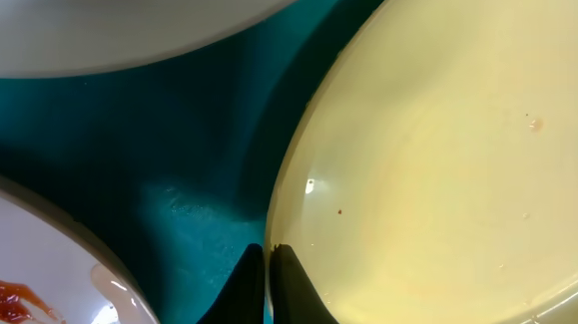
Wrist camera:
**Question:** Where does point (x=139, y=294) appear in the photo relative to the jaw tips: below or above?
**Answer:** below

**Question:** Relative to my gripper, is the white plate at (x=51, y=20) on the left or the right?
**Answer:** left

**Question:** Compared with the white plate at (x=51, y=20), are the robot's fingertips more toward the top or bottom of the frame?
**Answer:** bottom

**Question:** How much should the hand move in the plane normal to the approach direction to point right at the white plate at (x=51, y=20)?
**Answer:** 0.047 m left / 0.066 m up

